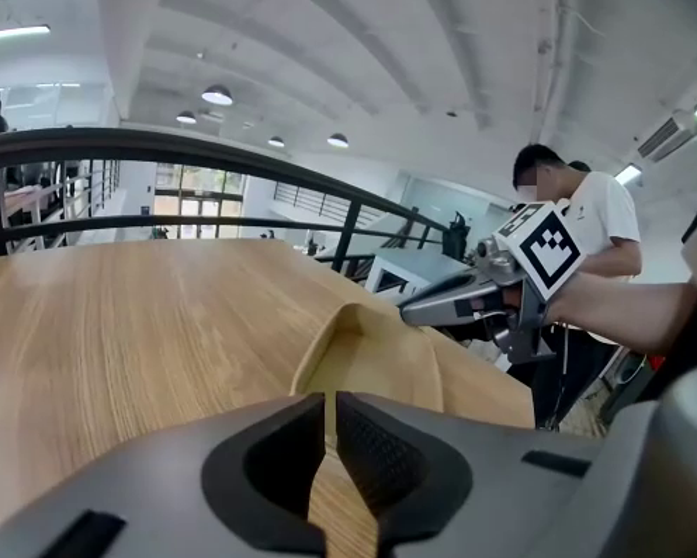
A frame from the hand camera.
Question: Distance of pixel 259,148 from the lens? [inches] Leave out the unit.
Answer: 251

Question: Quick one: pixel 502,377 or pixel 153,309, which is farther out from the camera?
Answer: pixel 502,377

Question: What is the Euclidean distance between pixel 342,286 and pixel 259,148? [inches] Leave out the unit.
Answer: 316

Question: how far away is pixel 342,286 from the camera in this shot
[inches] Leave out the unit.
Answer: 20

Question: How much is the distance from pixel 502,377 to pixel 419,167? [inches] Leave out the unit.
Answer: 234

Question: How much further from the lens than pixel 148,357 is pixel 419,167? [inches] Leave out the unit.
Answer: 197

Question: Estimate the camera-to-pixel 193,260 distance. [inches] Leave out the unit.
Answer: 15

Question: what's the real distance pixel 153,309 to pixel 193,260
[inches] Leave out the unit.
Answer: 7

